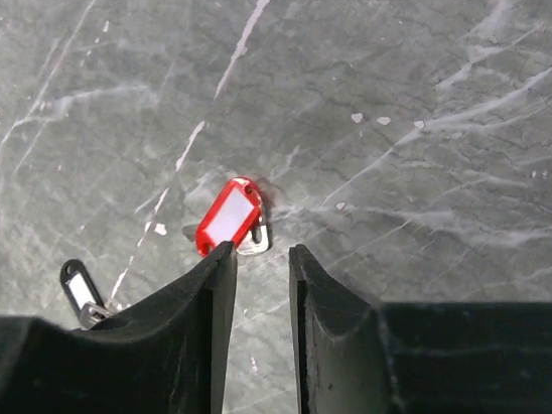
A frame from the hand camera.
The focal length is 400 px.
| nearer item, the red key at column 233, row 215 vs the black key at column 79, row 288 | the red key |
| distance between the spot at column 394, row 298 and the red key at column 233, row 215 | 78 mm |
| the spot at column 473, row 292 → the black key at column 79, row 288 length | 227 mm |
